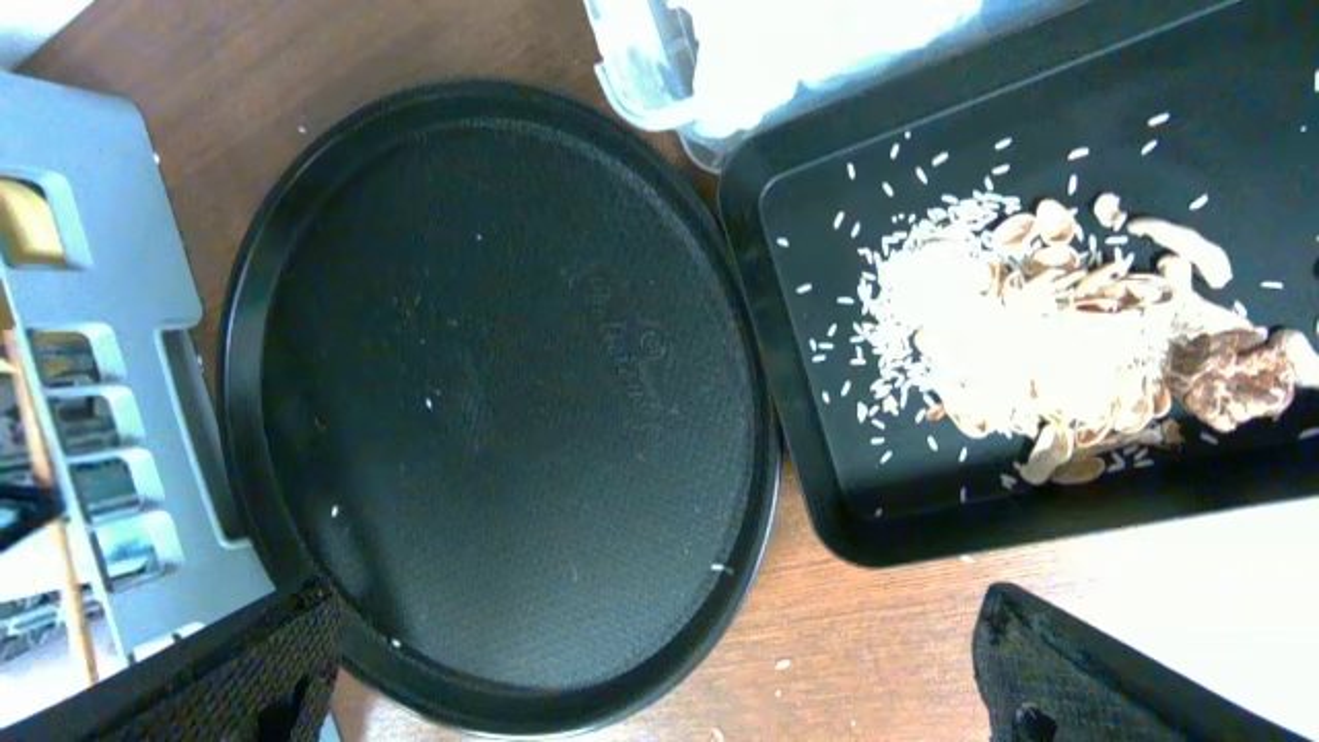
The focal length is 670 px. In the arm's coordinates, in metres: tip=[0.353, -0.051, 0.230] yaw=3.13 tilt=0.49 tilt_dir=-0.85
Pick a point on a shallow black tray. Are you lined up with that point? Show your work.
Shallow black tray: at (825, 475)
Spot straight below the gripper: (823, 410)
Error right in the image ≈ 0.002 m
Error up in the image ≈ -0.029 m
Image right, in the arm's axes = (cos(yaw), sin(yaw)) = (cos(3.13), sin(3.13)) = (-1.000, 0.012)
Image up, in the arm's axes = (-sin(yaw), cos(yaw)) = (-0.012, -1.000)
Move = error right · image right + error up · image up = 0.002 · (-1.000, 0.012) + (-0.029) · (-0.012, -1.000) = (-0.002, 0.029) m
Goal = tip + move = (0.353, -0.051) + (-0.002, 0.029) = (0.351, -0.022) m
Length of the move = √((-0.002)² + 0.029²) = 0.029 m
Lined up (within 0.02 m)? 0.029 ≥ 0.02, so no
